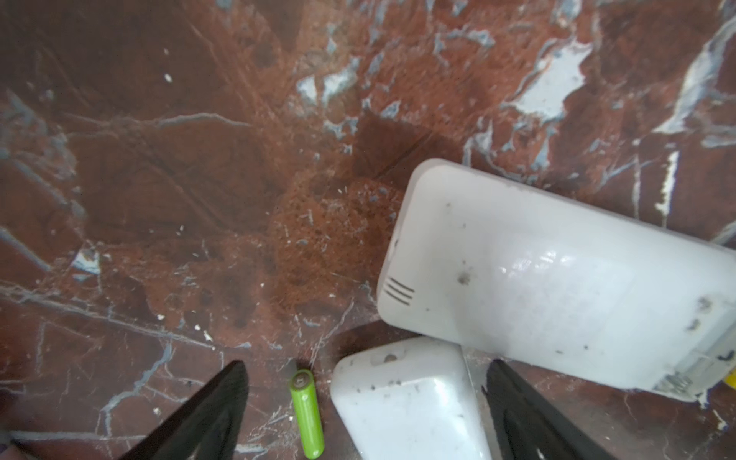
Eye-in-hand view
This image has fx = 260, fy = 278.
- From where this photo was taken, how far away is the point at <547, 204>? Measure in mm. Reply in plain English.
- Approximately 73 millimeters.
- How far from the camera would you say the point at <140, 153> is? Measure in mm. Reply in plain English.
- Looks like 86 millimeters.
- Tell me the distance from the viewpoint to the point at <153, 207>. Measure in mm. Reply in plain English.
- 92 millimeters from the camera.
